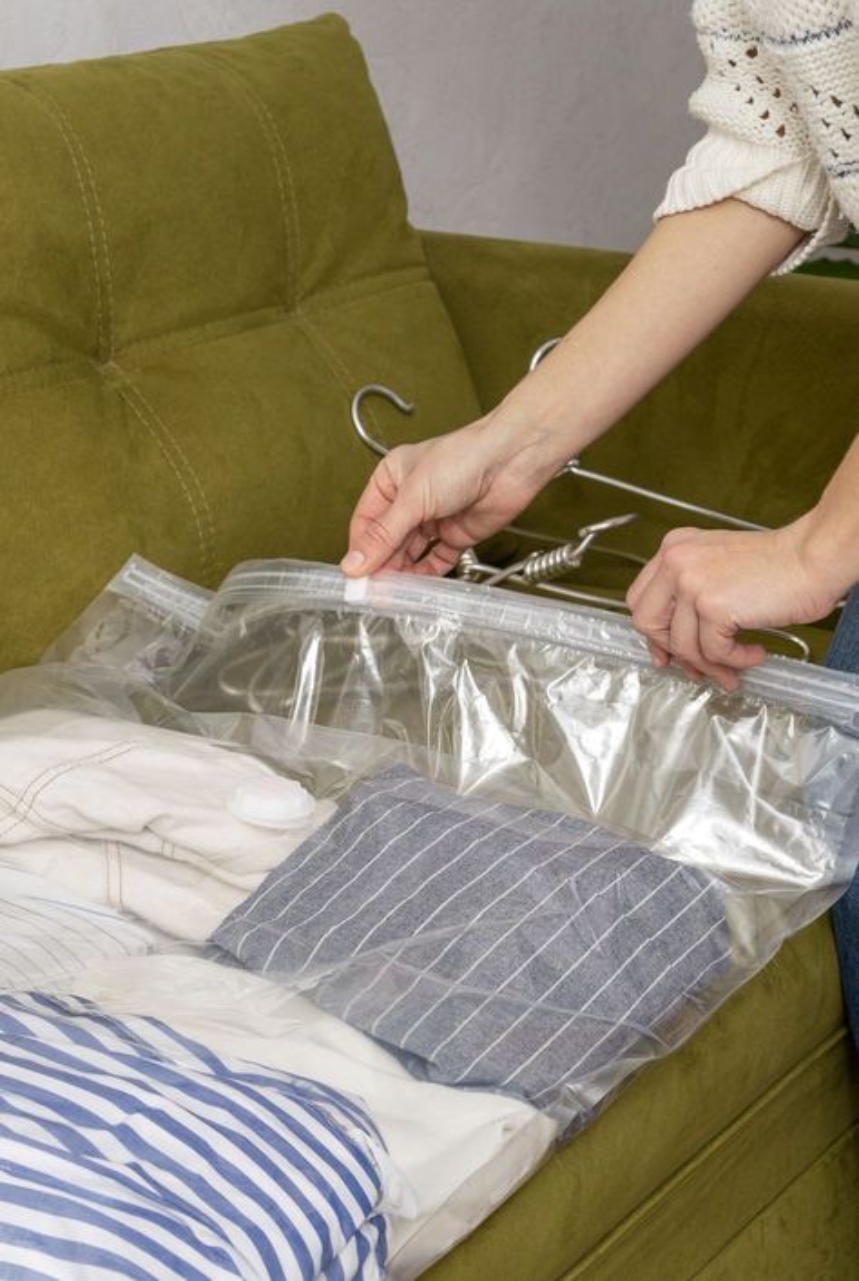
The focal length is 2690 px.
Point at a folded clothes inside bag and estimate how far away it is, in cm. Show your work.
Position in the image: (486, 937)
Edge pixels: (250, 897), (718, 977)
Apparent span = sqrt((718 - 250)^2 + (977 - 897)^2) = 475 px
Real span ≈ 26.6 cm
Depth = focal length * real span / apparent span = 2690 * 26.6 / 475 = 150.6 cm
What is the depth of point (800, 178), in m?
1.715
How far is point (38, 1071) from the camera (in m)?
1.304
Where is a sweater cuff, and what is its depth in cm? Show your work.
Position in the image: (758, 189)
Edge pixels: (685, 163), (849, 225)
Apparent span = sqrt((849 - 685)^2 + (225 - 163)^2) = 175 px
Real span ≈ 11.2 cm
Depth = focal length * real span / apparent span = 2690 * 11.2 / 175 = 172.2 cm
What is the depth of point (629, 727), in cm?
169.2
